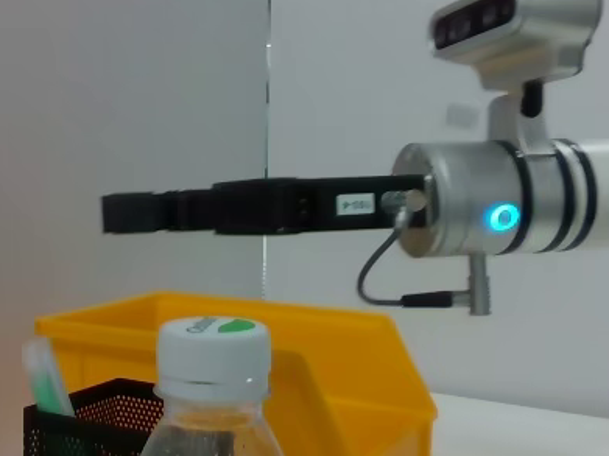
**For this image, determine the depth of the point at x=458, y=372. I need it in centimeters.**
roughly 90.6 centimeters

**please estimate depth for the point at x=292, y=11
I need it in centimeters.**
roughly 92.3 centimeters

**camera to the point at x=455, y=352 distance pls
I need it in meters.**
roughly 0.905 meters

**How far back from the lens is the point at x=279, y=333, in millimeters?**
roughly 642 millimeters

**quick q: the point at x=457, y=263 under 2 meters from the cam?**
yes

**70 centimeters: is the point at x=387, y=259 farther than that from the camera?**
yes

